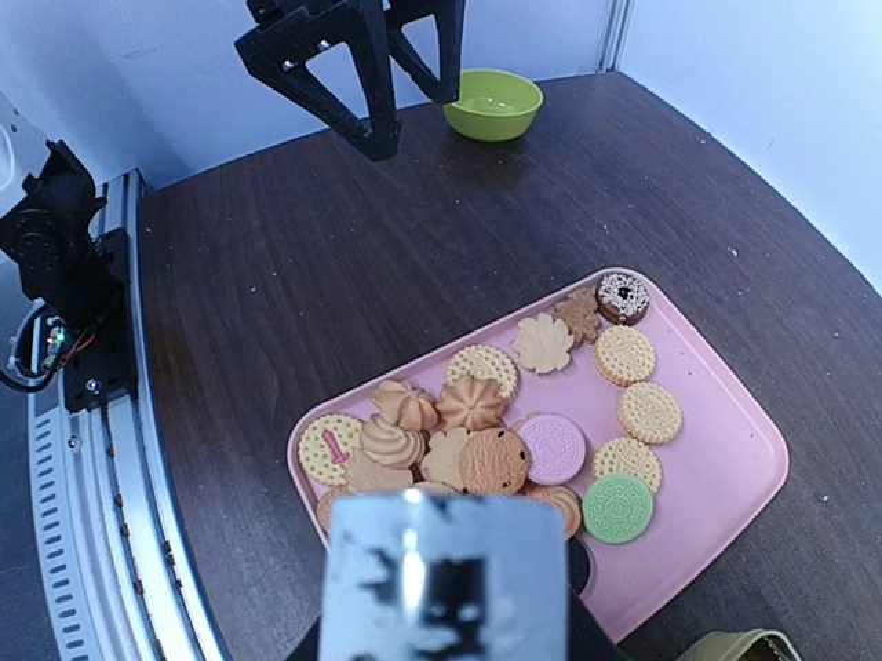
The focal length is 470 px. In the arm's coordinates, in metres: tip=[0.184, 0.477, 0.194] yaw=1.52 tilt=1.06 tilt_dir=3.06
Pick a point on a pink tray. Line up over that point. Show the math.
Pink tray: pixel (724, 464)
Where the gripper would land: (455, 577)
Gap right in the picture ≈ 0.197 m
Gap up in the picture ≈ 0.077 m
Picture right, in the arm's axes = (cos(yaw), sin(yaw)) = (cos(1.52), sin(1.52)) = (0.051, 0.999)
Picture up, in the arm's axes = (-sin(yaw), cos(yaw)) = (-0.999, 0.051)
Move = gap right * picture right + gap up * picture up = 0.197 * (0.051, 0.999) + 0.077 * (-0.999, 0.051) = (-0.067, 0.201) m
Goal = tip + move = (0.184, 0.477) + (-0.067, 0.201) = (0.117, 0.678) m
Length of the move = sqrt((-0.067)^2 + 0.201^2) = 0.212 m
Lined up before the move (within 0.02 m)? 0.212 >= 0.02, so no
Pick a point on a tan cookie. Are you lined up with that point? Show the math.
Tan cookie: pixel (651, 413)
Where the gripper would land: (455, 577)
Gap right in the picture ≈ 0.139 m
Gap up in the picture ≈ 0.115 m
Picture right, in the arm's axes = (cos(yaw), sin(yaw)) = (cos(1.52), sin(1.52)) = (0.051, 0.999)
Picture up, in the arm's axes = (-sin(yaw), cos(yaw)) = (-0.999, 0.051)
Move = gap right * picture right + gap up * picture up = 0.139 * (0.051, 0.999) + 0.115 * (-0.999, 0.051) = (-0.108, 0.145) m
Goal = tip + move = (0.184, 0.477) + (-0.108, 0.145) = (0.076, 0.622) m
Length of the move = sqrt((-0.108)^2 + 0.145^2) = 0.181 m
Lined up (within 0.02 m)? 0.181 >= 0.02, so no
